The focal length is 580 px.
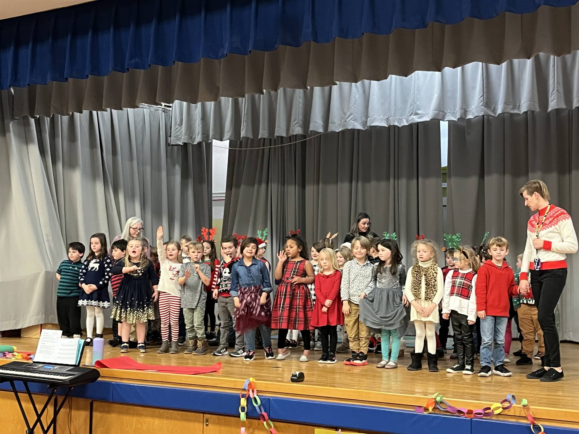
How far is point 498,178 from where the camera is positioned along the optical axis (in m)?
7.52

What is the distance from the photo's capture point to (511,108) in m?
6.78

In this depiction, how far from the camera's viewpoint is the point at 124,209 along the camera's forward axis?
8633 millimetres

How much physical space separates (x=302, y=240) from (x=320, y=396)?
194cm

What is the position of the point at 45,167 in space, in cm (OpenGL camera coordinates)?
(-315, 64, -749)

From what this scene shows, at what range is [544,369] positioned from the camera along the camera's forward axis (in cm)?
445

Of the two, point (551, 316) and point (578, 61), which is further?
point (578, 61)

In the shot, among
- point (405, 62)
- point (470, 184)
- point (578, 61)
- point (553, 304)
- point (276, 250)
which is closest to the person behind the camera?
point (553, 304)

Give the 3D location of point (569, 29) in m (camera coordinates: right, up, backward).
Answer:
(2.33, 1.57, -4.83)

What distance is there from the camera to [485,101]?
689cm

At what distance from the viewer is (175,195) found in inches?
380

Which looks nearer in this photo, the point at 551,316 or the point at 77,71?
the point at 551,316

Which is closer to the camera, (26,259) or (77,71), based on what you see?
(77,71)

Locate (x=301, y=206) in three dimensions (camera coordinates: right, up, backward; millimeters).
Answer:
(191, 163, -9055)

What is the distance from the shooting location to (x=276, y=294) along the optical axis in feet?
17.9

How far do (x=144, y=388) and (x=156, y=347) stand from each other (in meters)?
1.98

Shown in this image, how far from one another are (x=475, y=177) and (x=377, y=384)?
444cm

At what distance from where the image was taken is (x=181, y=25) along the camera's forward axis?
5215 millimetres

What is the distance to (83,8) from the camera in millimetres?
5637

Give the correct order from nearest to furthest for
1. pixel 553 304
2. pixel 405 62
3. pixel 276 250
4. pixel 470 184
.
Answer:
pixel 553 304 < pixel 405 62 < pixel 470 184 < pixel 276 250

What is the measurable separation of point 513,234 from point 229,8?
464cm

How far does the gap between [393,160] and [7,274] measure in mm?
5209

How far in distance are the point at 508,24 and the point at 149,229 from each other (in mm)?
6177
